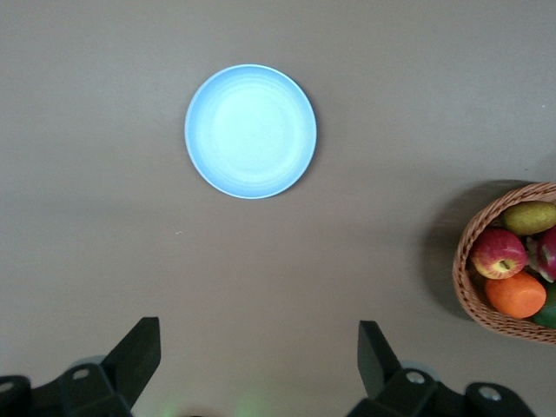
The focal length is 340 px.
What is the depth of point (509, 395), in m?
0.095
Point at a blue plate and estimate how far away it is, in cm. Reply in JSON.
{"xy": [249, 119], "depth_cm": 51.9}
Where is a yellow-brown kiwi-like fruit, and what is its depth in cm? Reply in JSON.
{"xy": [527, 217], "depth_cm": 46.9}
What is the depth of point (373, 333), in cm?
13.5
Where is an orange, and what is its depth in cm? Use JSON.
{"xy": [518, 295], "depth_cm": 48.3}
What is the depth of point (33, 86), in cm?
53.6
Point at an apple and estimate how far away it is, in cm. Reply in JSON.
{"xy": [499, 256], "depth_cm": 46.7}
